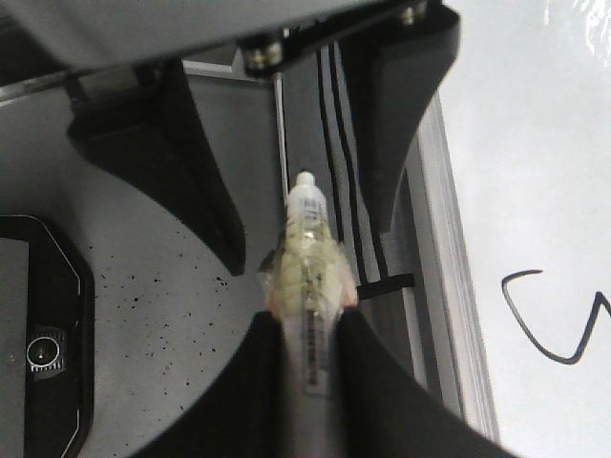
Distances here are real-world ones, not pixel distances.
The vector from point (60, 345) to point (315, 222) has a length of 0.795 m.
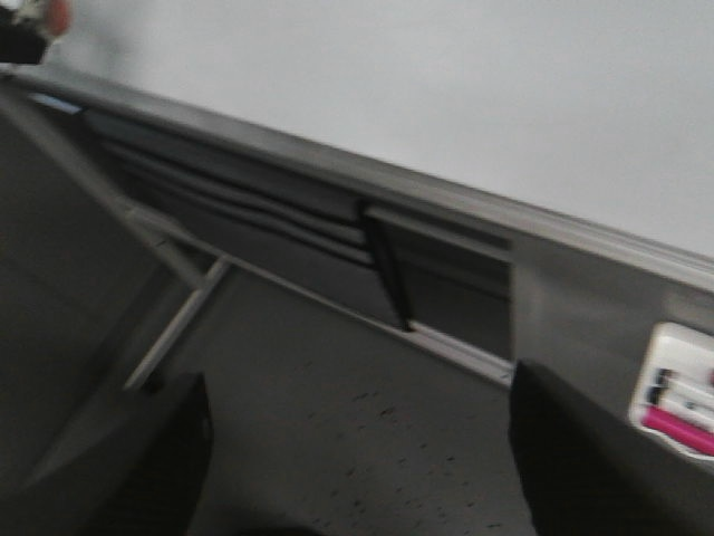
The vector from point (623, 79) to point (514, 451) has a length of 0.221 m.
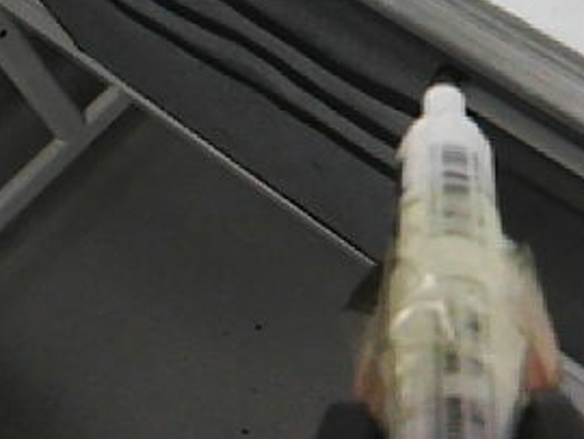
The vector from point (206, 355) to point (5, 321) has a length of 0.243 m.
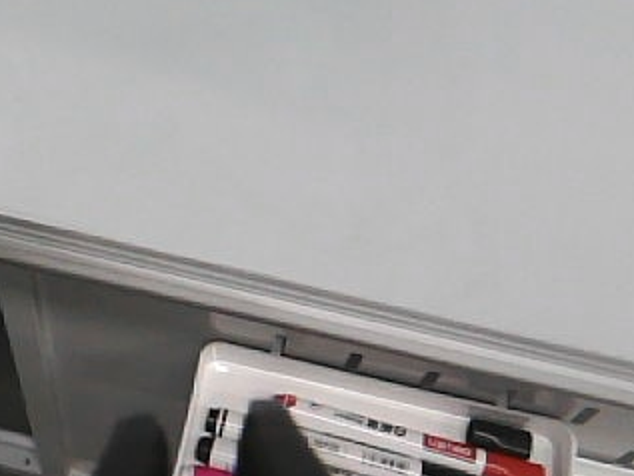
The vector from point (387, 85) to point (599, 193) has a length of 0.085 m.
